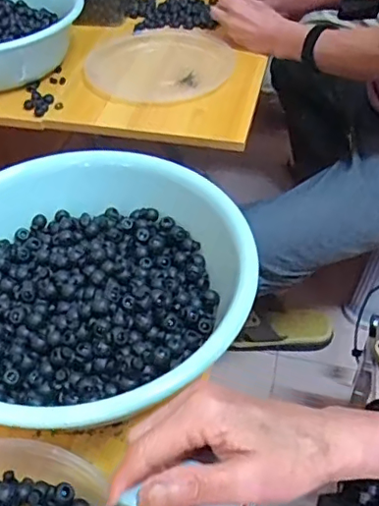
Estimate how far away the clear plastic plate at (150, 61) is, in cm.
90.3
